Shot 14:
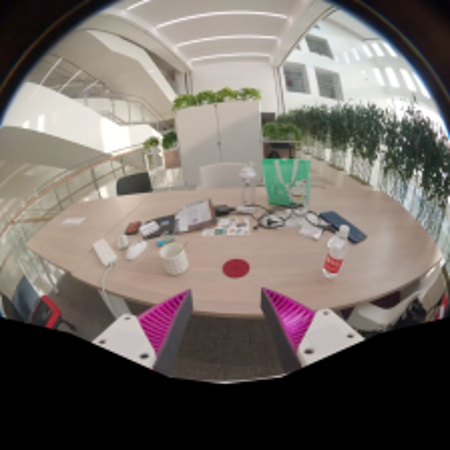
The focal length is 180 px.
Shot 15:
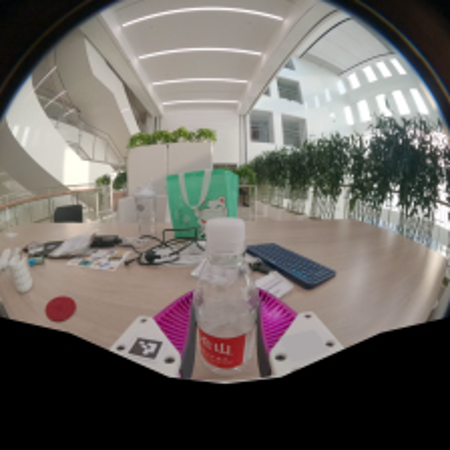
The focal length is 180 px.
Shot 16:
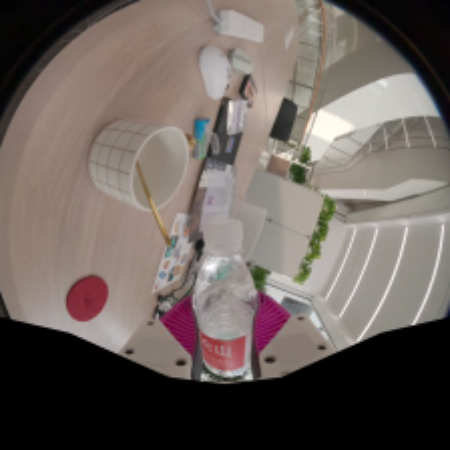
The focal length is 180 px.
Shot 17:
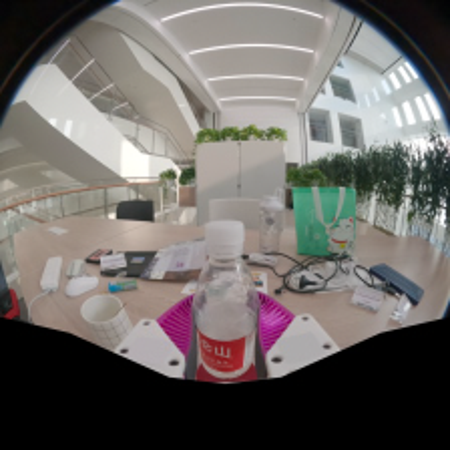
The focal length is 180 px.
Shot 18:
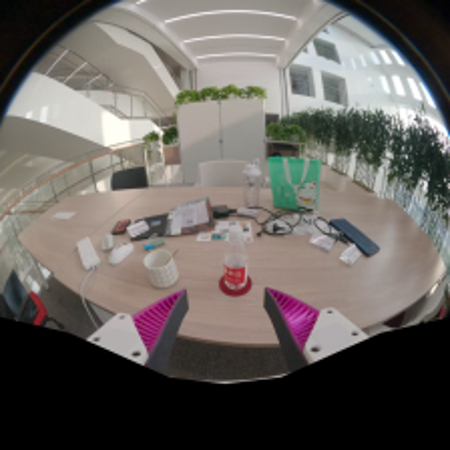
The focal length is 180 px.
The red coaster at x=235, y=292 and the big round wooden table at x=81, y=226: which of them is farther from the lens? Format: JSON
{"answer": "big round wooden table"}
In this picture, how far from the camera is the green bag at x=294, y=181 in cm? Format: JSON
{"answer_cm": 74.6}
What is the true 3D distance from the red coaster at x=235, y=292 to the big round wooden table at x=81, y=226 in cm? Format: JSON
{"answer_cm": 95.5}
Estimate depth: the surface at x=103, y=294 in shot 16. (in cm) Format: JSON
{"answer_cm": 20.5}
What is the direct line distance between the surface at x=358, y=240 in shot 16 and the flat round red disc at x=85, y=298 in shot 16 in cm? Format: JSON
{"answer_cm": 863.0}
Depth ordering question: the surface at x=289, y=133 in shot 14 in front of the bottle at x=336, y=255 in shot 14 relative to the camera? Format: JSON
{"answer": false}
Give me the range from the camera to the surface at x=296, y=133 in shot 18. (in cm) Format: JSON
{"answer_cm": 266.6}
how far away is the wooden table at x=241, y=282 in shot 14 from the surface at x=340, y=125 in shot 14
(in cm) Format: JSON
{"answer_cm": 380.6}
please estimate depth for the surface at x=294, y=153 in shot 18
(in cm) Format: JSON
{"answer_cm": 296.4}
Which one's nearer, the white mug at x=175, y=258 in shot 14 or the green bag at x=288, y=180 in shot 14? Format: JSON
{"answer": "white mug"}
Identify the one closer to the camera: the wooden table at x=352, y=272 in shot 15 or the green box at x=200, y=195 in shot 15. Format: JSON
{"answer": "wooden table"}
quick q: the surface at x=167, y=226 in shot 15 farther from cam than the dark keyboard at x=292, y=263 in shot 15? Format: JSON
{"answer": true}
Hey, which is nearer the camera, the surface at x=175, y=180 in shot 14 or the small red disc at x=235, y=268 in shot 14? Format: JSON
{"answer": "small red disc at x=235, y=268 in shot 14"}
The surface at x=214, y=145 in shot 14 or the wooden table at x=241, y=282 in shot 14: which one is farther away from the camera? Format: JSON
{"answer": "surface at x=214, y=145 in shot 14"}
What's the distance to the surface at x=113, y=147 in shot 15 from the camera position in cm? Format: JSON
{"answer_cm": 486.6}
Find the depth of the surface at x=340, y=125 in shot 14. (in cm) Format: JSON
{"answer_cm": 257.6}
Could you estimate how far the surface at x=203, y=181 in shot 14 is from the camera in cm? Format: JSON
{"answer_cm": 135.1}
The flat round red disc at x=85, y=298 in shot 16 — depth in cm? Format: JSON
{"answer_cm": 16.7}
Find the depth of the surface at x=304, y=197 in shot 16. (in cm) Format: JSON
{"answer_cm": 268.8}
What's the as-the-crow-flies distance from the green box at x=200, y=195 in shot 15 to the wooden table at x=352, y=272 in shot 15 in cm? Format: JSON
{"answer_cm": 54.3}
